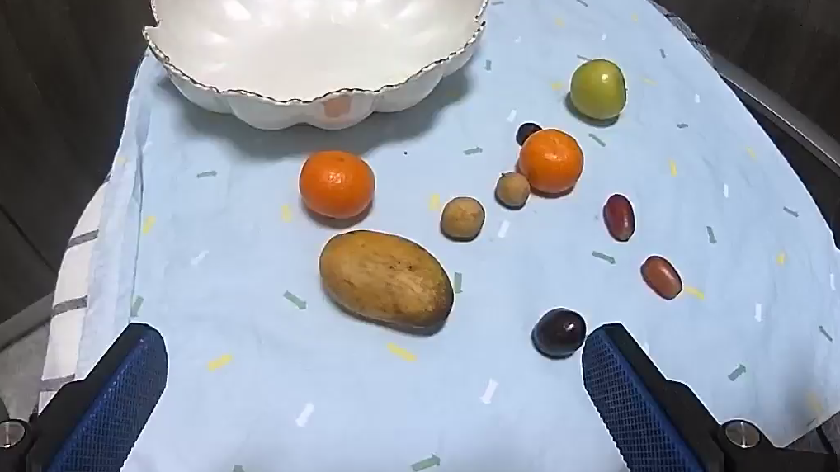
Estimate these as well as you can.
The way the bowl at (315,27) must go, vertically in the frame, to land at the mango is down.
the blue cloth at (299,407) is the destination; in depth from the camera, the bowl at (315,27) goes closer
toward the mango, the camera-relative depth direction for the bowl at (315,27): closer
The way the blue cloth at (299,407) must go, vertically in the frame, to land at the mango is up.
